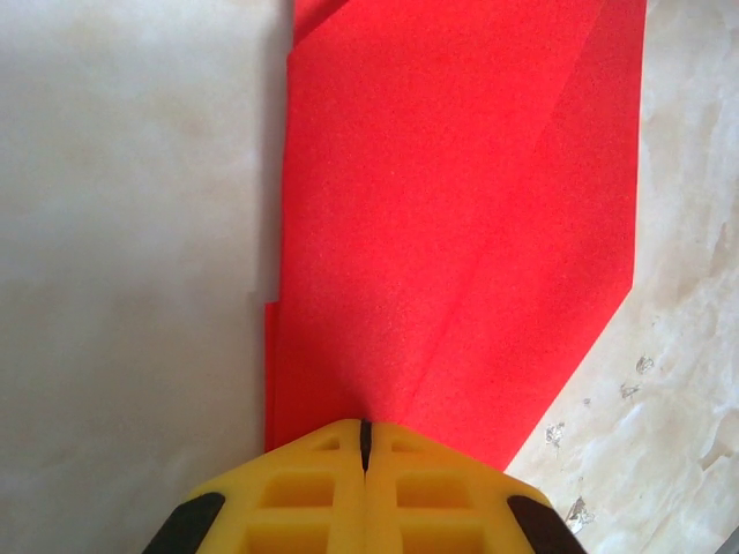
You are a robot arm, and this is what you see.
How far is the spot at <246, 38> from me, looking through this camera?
6.9 centimeters
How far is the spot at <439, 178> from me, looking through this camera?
9.5 centimeters
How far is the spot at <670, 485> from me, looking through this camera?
18.5 centimeters
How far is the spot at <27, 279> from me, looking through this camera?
6.1 centimeters
